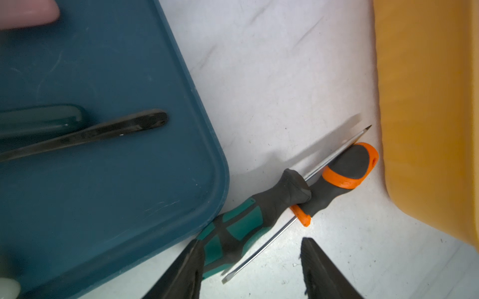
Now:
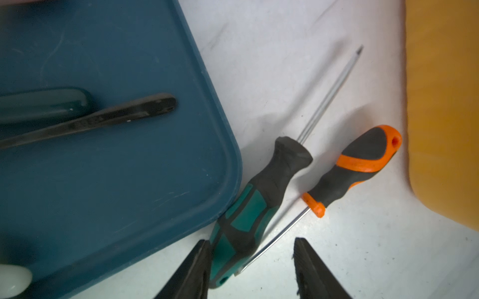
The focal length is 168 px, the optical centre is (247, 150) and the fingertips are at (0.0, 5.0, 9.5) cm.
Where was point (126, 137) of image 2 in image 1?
[119, 150]
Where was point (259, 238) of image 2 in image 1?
[246, 249]
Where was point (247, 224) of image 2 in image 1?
[241, 233]
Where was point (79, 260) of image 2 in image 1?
[68, 271]
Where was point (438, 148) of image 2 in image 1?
[407, 157]
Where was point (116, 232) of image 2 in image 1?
[106, 241]
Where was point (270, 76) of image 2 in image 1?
[255, 92]
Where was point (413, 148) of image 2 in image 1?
[387, 156]
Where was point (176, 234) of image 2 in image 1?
[166, 242]
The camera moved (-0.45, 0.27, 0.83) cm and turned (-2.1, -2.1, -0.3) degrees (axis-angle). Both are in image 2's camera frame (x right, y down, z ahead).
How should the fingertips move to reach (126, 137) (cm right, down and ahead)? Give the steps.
Match in image 1: (119, 150)
Lens distortion: small
Without the rotation = (119, 150) rotated by (2.1, 2.1, 0.3) degrees = (128, 143)
Disparity in y = 143 - 137 = 6 px, too small to triangulate
Depth by eye ≈ 10.0 cm
Right of the camera = (x - centre x) · depth / focal length = (126 - 247) · 10.0 / 168 = -7.2 cm
Down from the camera = (y - centre y) · depth / focal length = (137 - 150) · 10.0 / 168 = -0.8 cm
From the fingertips = (right, down, depth) - fingertips = (-7.2, -0.8, 10.0) - (0.0, 5.0, 9.5) = (-7.2, -5.8, 0.5) cm
Between the fingers? no
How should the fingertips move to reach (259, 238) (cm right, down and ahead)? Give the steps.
Match in image 1: (246, 249)
Lens distortion: small
Without the rotation = (246, 249) rotated by (2.1, 2.1, 0.3) degrees = (252, 241)
Disparity in x = 252 - 259 = -7 px, too small to triangulate
Depth by eye ≈ 9.7 cm
Right of the camera ≈ 0.7 cm
Down from the camera ≈ 4.7 cm
From the fingertips = (right, down, depth) - fingertips = (0.7, 4.7, 9.7) - (0.0, 5.0, 9.5) = (0.7, -0.3, 0.2) cm
Between the fingers? yes
